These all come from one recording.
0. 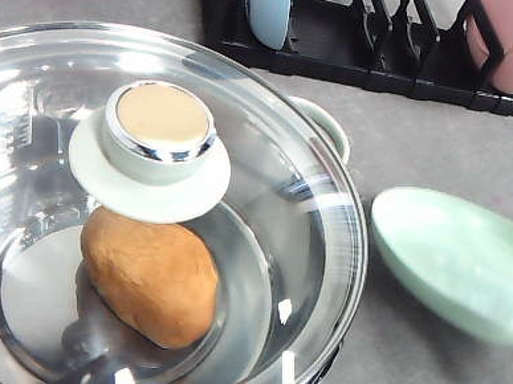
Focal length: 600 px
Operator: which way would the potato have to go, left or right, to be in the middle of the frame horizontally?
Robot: Right
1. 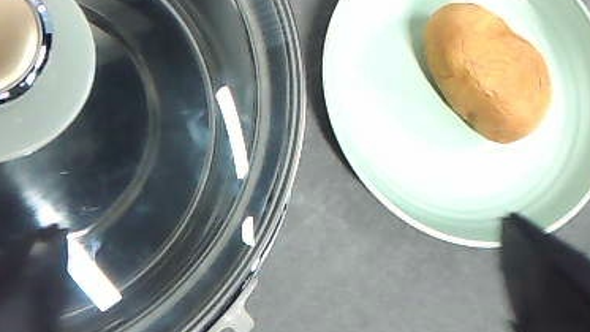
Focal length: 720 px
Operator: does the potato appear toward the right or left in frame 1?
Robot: Right
